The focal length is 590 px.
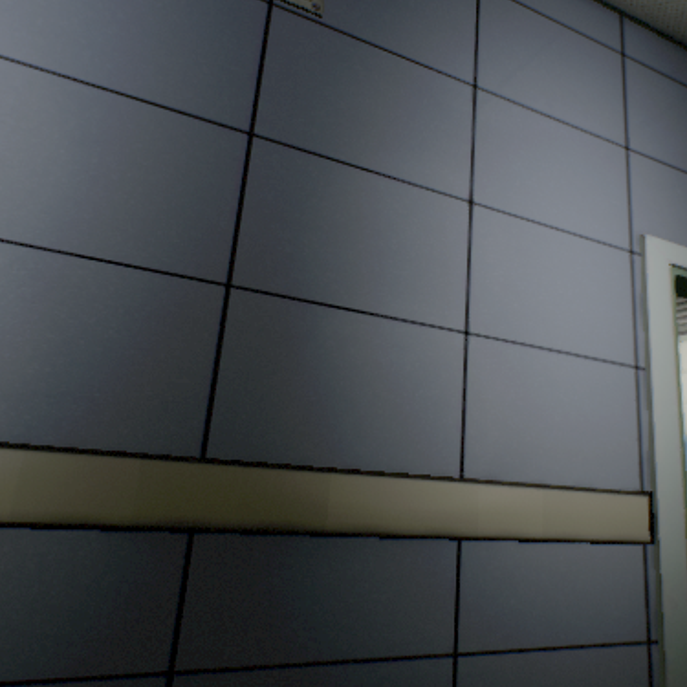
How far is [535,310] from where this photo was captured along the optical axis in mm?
2119

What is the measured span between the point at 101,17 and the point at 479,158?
131cm

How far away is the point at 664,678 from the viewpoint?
206 cm

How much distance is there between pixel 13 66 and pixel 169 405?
0.98 m

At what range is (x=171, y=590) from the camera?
4.98 feet

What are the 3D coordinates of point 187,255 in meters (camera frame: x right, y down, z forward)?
(-0.43, -0.25, 1.65)

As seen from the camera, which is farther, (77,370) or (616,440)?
(616,440)

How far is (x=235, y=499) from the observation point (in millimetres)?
1556

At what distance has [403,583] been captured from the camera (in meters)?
1.76

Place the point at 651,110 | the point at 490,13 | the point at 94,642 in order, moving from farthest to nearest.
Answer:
the point at 651,110, the point at 490,13, the point at 94,642

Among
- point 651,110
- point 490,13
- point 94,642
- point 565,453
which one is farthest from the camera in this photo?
point 651,110

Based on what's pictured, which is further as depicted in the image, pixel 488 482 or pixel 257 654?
pixel 488 482

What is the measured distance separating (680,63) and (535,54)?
0.98 meters

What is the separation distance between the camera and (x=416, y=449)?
6.04 ft

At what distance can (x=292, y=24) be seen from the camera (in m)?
1.89

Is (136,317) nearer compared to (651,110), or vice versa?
(136,317)

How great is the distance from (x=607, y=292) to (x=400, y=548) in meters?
1.31

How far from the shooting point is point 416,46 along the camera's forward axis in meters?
2.09

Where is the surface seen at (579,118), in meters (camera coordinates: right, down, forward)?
(1.01, -0.96, 2.38)

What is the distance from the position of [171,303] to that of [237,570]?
0.72m

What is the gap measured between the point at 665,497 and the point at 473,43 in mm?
1897

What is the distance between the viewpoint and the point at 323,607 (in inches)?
65.3

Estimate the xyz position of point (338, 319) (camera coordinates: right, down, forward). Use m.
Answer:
(-0.01, -0.08, 1.80)
